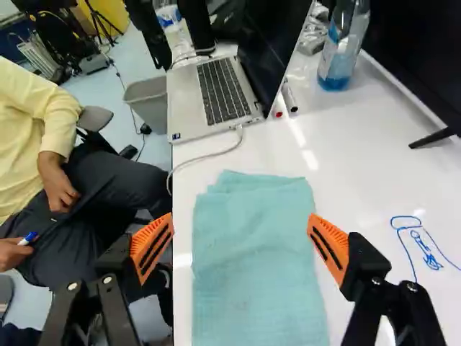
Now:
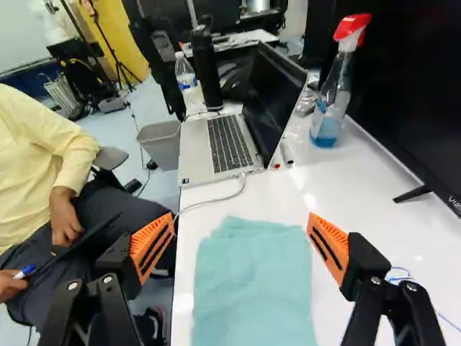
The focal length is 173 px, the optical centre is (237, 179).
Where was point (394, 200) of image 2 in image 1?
[410, 146]
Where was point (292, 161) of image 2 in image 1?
[296, 108]
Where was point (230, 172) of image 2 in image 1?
[225, 124]
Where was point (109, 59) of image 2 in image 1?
[83, 9]
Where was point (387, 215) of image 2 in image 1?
[401, 163]
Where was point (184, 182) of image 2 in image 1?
[174, 137]
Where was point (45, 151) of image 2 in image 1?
[24, 115]
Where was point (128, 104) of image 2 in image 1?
[111, 61]
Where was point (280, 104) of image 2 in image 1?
[283, 31]
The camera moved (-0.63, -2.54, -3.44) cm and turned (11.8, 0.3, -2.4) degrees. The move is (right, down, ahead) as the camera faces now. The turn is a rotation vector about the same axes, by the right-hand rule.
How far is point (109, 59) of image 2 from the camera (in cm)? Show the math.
Match in image 1: (83, 9)
Lens distortion: too large to triangulate
Estimated depth ≈ 312.3 cm
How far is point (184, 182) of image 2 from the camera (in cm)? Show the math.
Match in image 1: (174, 137)
Lens distortion: small
Without the rotation = (174, 137) rotated by (-11.8, -0.3, 2.4) degrees = (176, 171)
Disparity in y = 171 − 182 = -11 px
Pixels from centre = 171 − 179 = -8 px
Depth = (focal length × move down − pixels from centre × move ahead) ÷ disparity = (173 × (-2.54) − (-8) × (-3.44)) ÷ (-11) = (-439.42 − 27.52) ÷ (-11) = -466.94 ÷ (-11) = 42.4 cm
